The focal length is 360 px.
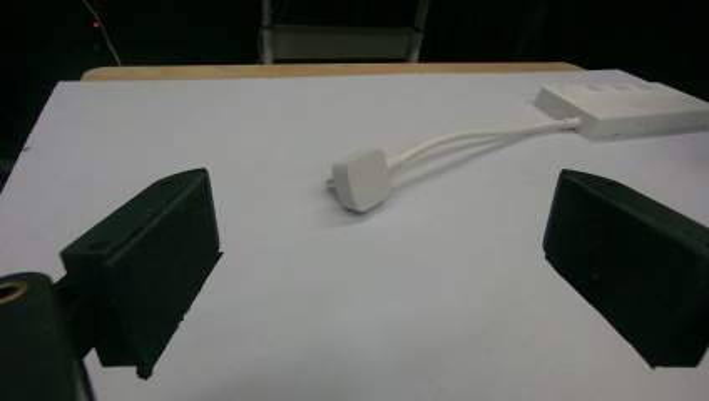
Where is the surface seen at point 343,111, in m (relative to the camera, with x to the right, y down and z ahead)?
(-0.011, -0.092, 0.373)

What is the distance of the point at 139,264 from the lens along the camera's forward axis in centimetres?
6.4

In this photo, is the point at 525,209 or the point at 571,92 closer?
the point at 525,209

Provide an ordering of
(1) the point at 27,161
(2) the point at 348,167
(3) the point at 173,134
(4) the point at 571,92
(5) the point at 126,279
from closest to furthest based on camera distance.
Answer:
1. (5) the point at 126,279
2. (2) the point at 348,167
3. (1) the point at 27,161
4. (3) the point at 173,134
5. (4) the point at 571,92

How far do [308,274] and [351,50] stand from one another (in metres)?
1.723

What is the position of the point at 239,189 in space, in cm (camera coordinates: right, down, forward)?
(-8.0, -0.8, 25.4)

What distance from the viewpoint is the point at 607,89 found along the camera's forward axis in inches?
17.70

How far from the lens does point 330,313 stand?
0.183 metres

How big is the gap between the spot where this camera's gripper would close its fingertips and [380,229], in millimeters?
127

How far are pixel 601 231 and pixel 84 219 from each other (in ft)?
0.835

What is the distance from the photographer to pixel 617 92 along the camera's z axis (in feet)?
1.453

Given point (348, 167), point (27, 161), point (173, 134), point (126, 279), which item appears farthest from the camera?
point (173, 134)

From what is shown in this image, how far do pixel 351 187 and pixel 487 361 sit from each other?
122 millimetres

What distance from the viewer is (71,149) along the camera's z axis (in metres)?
0.269

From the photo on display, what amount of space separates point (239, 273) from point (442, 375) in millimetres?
114

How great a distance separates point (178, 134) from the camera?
0.303m

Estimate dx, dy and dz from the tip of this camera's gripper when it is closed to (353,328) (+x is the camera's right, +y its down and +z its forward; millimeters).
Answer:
(-10, 61, 66)

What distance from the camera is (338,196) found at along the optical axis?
0.241 meters

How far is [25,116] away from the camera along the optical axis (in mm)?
1376

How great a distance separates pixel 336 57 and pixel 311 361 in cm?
176.0

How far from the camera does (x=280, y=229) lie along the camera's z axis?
0.744 ft

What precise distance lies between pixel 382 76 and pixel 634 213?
42.8 centimetres

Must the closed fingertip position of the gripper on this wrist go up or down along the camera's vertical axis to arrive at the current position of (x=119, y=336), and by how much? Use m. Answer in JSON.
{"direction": "down", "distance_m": 0.022}

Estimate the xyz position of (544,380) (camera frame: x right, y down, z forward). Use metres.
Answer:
(0.088, 0.083, 0.167)

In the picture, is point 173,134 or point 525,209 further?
point 173,134

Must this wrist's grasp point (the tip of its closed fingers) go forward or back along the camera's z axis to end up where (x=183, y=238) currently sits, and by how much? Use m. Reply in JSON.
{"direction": "back", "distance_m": 0.034}
